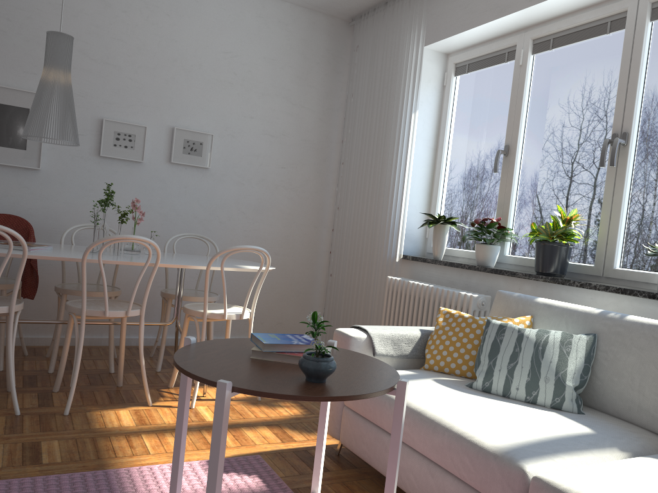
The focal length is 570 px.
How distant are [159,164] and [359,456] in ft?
9.54

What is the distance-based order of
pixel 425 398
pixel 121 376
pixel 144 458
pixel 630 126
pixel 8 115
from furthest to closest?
pixel 8 115 > pixel 121 376 > pixel 630 126 > pixel 144 458 > pixel 425 398

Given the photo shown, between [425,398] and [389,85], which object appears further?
[389,85]

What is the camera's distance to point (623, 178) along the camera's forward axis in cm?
290

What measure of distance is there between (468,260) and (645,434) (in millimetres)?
1952

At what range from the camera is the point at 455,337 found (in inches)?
103

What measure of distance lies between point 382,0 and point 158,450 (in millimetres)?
3672

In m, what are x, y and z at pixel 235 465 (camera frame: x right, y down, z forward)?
(-0.40, 0.89, 2.42)

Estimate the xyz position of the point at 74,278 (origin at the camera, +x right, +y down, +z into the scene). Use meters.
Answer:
(-1.87, 0.16, 4.18)

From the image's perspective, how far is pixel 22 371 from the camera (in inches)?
136

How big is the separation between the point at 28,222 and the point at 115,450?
6.58 ft

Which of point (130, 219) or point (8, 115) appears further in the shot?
point (130, 219)

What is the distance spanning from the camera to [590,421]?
2.06 m

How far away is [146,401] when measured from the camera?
315 centimetres

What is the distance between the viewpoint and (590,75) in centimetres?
317

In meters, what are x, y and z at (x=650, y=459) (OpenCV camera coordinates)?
(0.99, 0.63, 1.76)

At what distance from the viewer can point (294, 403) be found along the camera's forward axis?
341 centimetres

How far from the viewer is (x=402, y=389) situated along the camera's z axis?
1.45 metres

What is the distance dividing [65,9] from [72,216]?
1.45 m

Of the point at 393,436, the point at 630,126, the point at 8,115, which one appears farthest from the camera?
the point at 8,115

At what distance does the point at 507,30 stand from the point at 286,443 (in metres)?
2.85

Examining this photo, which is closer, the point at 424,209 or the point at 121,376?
the point at 121,376

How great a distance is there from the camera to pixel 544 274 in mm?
3042
